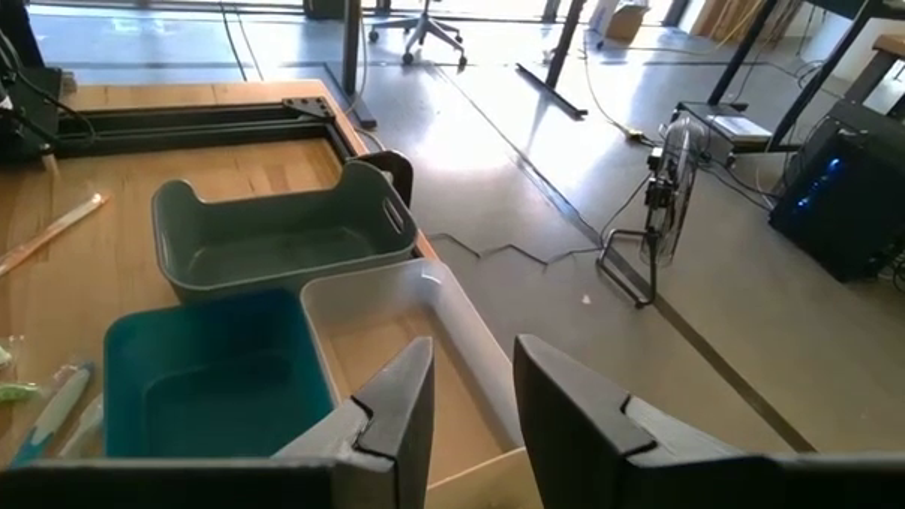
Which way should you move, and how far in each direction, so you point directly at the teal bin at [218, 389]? left by 177 mm / down by 161 mm
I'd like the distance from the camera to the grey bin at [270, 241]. approximately 487 mm
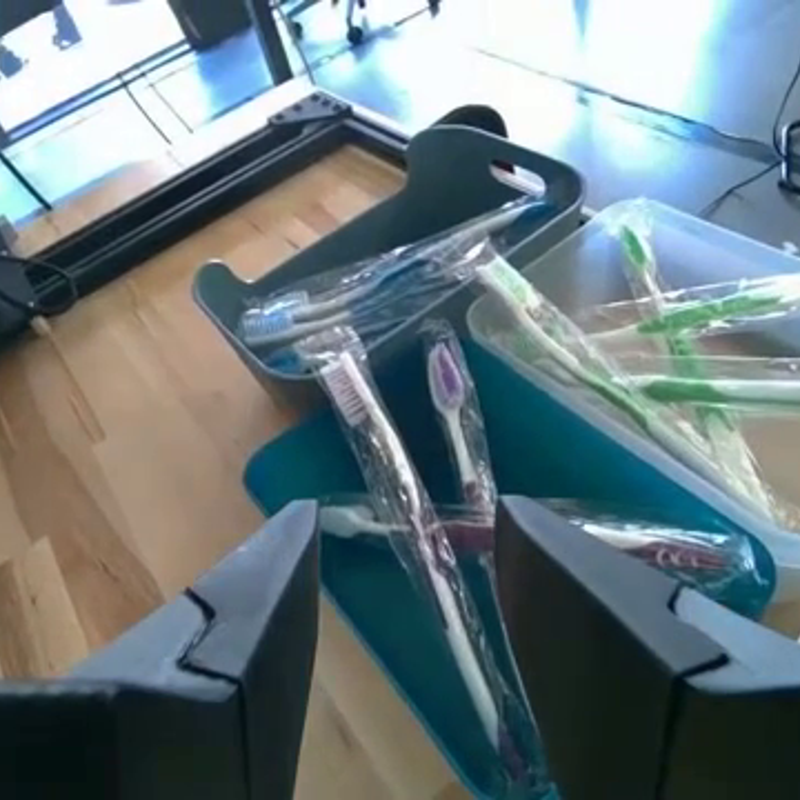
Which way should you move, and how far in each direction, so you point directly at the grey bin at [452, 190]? right by 55 mm / up by 19 mm
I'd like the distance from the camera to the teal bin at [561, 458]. approximately 302 mm
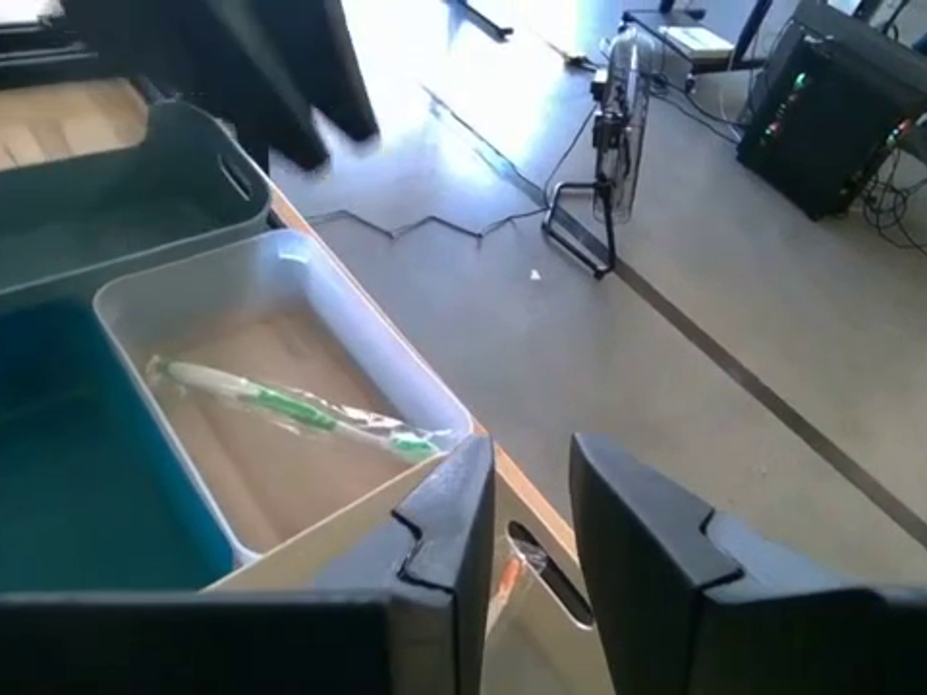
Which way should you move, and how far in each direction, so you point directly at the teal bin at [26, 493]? left by 241 mm / down by 124 mm
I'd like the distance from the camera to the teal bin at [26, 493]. approximately 314 mm
